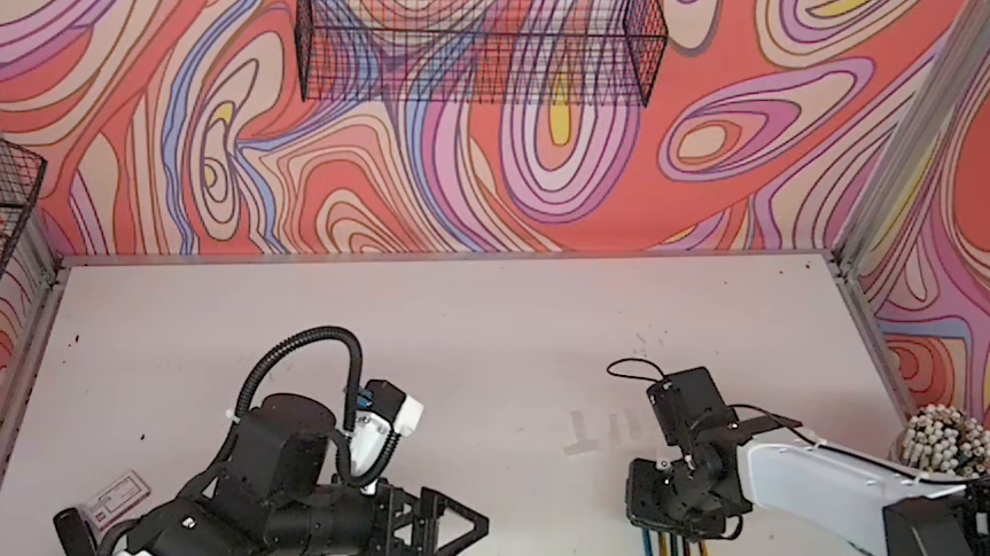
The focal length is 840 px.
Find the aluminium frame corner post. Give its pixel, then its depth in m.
(45, 251), 1.223 m
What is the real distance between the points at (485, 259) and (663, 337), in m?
0.285
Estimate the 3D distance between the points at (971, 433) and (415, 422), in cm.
55.9
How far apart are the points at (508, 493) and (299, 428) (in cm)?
46.5
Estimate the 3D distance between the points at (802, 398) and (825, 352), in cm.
9.1
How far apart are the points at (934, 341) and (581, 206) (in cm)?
48.7
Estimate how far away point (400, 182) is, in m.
1.173
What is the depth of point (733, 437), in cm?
69.9
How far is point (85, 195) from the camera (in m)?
1.176
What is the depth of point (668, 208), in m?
1.207
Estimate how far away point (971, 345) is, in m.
1.004
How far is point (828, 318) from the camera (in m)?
1.176
